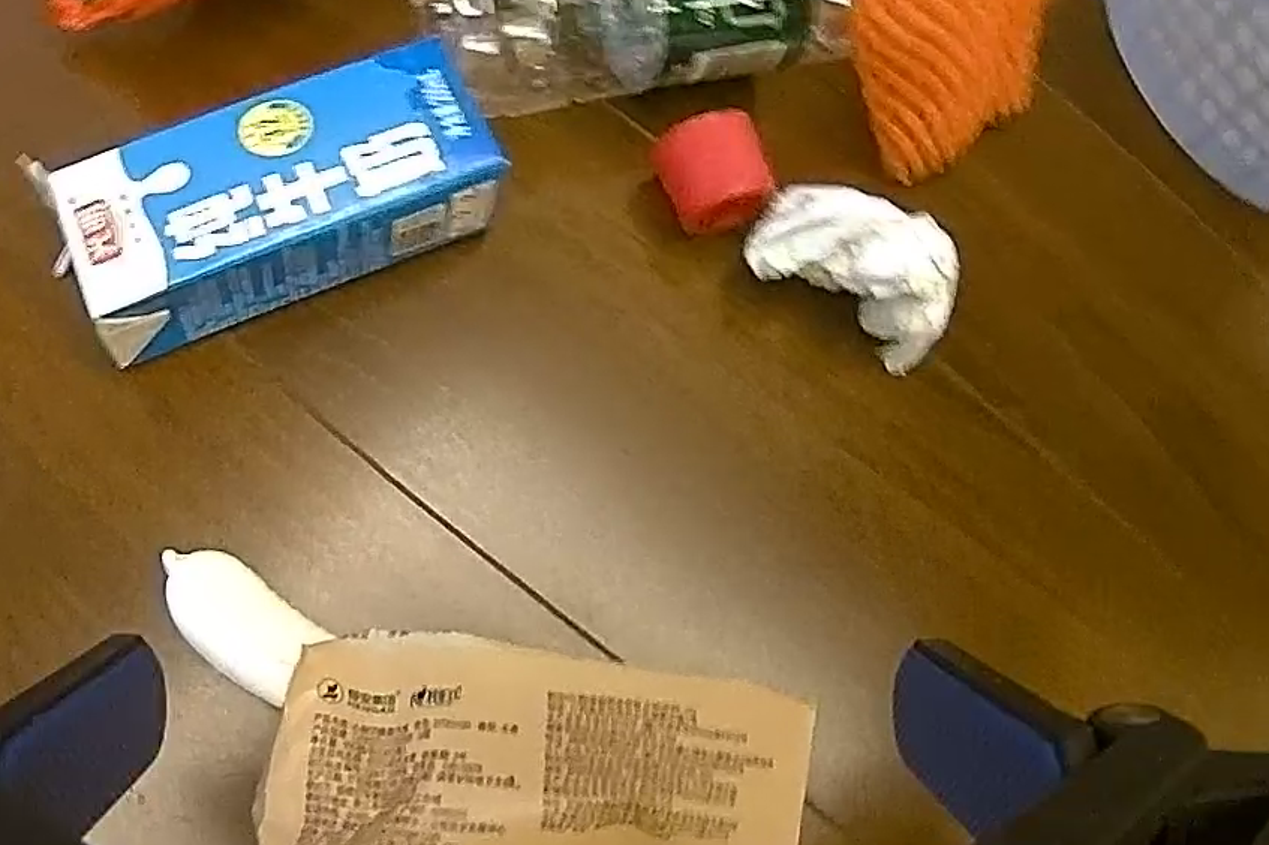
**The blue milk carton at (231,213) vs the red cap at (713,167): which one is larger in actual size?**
the blue milk carton

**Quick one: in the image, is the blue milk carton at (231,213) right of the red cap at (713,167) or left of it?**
left

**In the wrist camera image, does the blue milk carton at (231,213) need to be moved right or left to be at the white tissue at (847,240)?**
right

